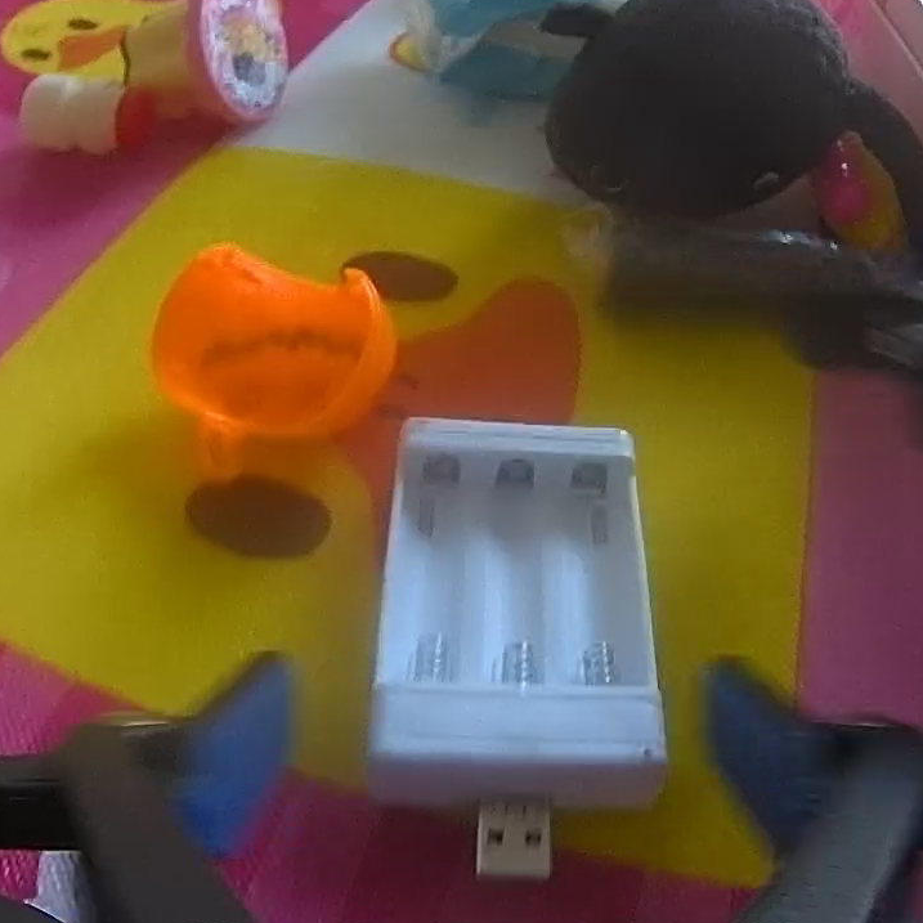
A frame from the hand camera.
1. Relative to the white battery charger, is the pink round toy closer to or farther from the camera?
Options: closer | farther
farther
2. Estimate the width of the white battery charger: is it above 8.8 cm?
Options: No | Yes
No
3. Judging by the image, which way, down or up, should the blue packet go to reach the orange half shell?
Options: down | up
down
